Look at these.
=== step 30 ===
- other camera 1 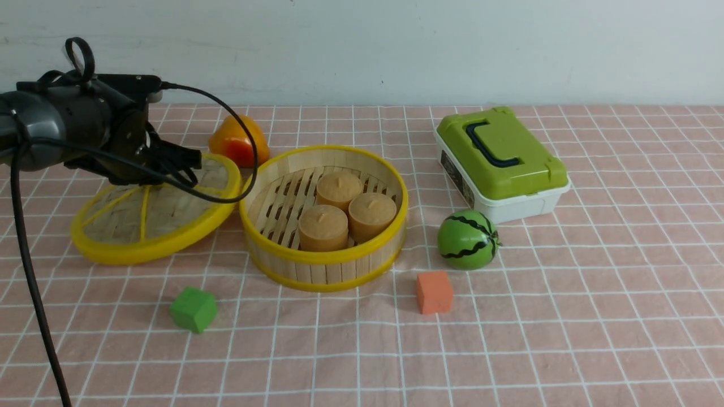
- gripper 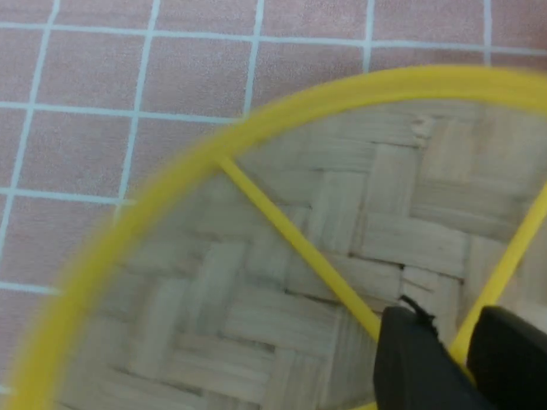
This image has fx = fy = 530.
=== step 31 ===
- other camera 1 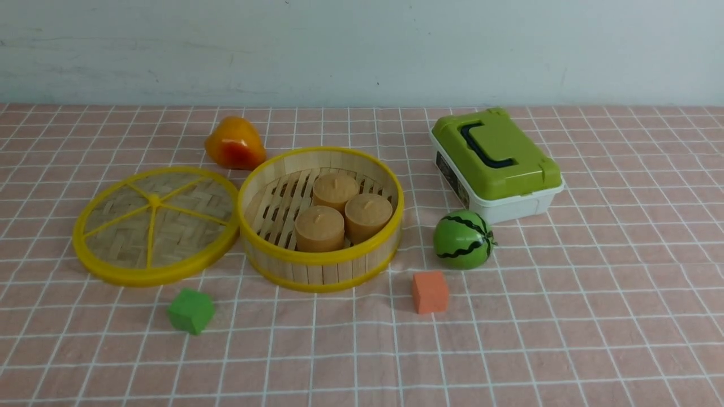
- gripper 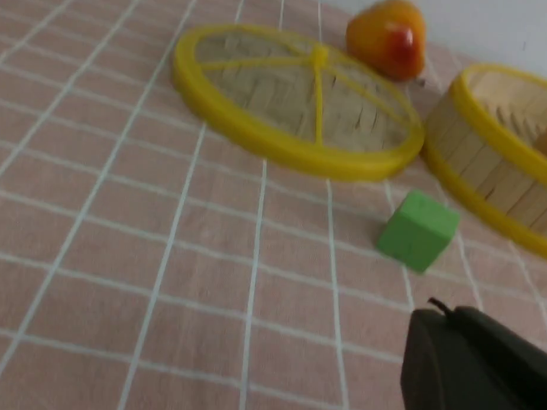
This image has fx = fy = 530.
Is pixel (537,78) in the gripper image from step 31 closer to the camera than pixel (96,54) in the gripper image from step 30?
no
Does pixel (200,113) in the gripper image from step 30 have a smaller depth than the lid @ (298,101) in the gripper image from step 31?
yes
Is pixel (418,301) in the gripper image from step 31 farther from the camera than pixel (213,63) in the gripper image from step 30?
yes
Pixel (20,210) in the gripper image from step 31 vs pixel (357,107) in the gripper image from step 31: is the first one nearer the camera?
yes
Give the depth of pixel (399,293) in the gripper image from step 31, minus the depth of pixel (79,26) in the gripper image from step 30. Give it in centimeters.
5.3 cm
